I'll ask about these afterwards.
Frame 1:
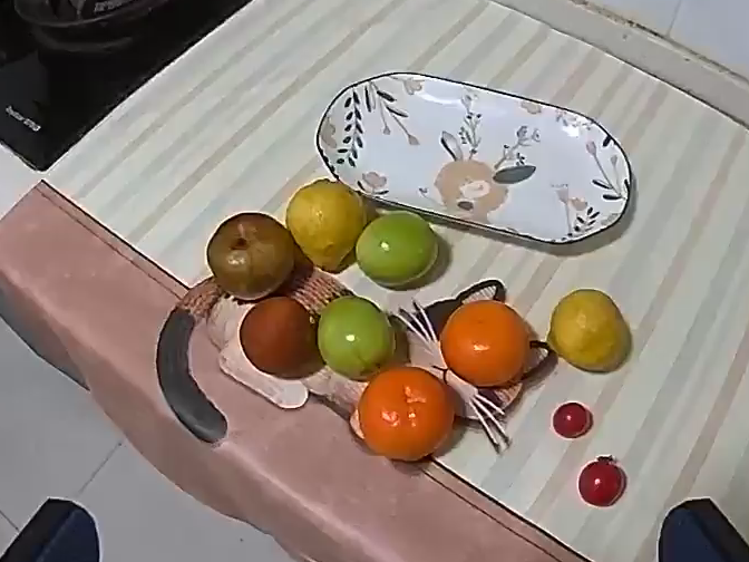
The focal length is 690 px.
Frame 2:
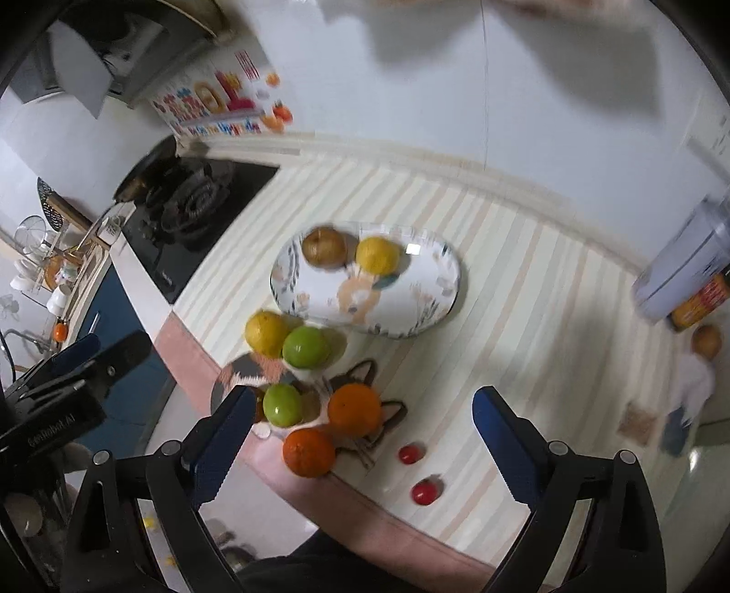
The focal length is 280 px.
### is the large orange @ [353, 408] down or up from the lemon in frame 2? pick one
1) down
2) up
1) down

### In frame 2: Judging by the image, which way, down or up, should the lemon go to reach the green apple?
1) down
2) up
1) down

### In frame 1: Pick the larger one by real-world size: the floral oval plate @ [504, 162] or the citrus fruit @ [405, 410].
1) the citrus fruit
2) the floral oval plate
2) the floral oval plate

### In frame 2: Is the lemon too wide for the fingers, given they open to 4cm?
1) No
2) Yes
2) Yes

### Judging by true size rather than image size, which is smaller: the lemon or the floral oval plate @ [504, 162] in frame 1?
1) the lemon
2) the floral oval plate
1) the lemon

